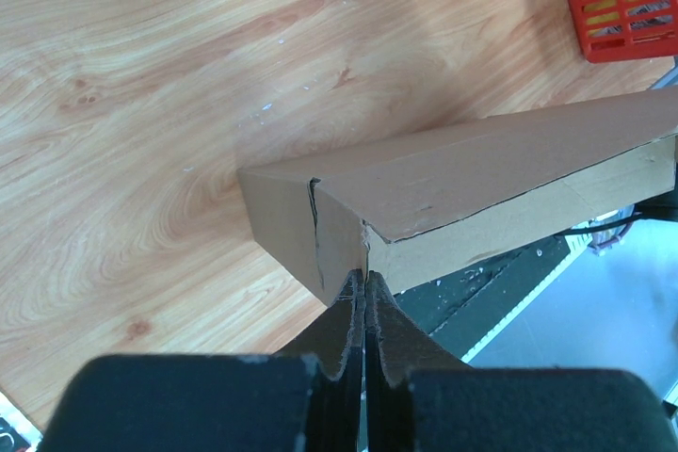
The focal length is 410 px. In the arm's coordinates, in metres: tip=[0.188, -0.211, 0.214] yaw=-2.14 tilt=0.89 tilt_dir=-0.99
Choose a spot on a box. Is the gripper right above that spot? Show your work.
Box: pixel (407, 206)
Spot straight below the gripper: (323, 259)
Offset right in the image ≈ 0.010 m
Offset up in the image ≈ 0.027 m
Image right, in the arm's axes = (cos(yaw), sin(yaw)) = (cos(-2.14), sin(-2.14)) = (-0.539, -0.842)
Image up, in the arm's axes = (-sin(yaw), cos(yaw)) = (0.842, -0.539)
Move = offset right · image right + offset up · image up = 0.010 · (-0.539, -0.842) + 0.027 · (0.842, -0.539) = (0.017, -0.023) m
New position = tip + move = (0.188, -0.211) + (0.017, -0.023) = (0.205, -0.234) m
Distance to move = √(0.017² + (-0.023)²) = 0.029 m
Lined up (within 0.02 m)? 0.029 ≥ 0.02, so no
